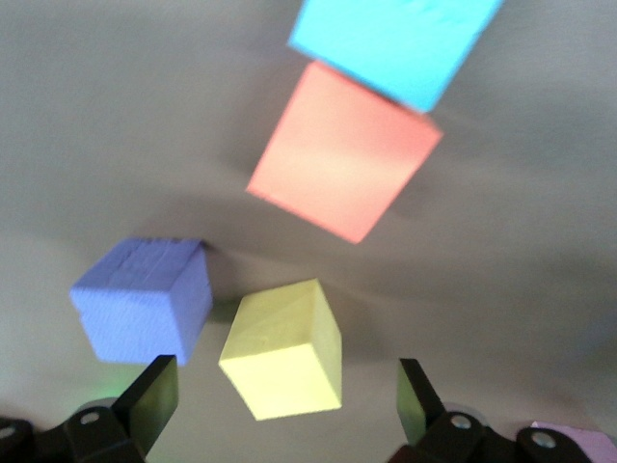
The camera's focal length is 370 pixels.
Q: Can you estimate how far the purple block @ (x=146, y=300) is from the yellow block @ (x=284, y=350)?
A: About 84 mm.
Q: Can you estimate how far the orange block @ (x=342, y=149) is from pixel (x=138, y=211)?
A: About 161 mm.
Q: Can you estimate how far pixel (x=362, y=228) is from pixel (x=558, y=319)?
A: About 189 mm.
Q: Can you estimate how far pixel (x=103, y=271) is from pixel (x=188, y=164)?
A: About 83 mm.
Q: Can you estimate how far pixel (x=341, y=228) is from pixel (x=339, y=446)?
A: About 285 mm.
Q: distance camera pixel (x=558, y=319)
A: About 267 mm.
